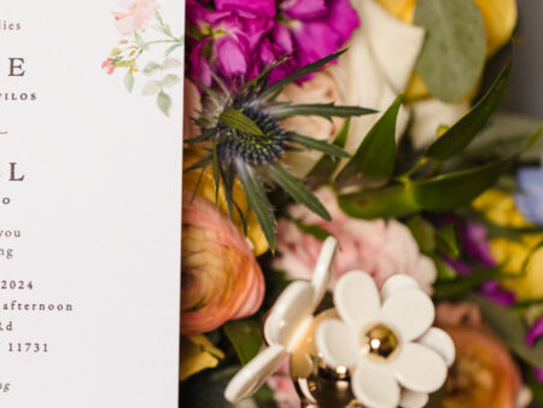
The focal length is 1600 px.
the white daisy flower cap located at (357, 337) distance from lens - 408 mm
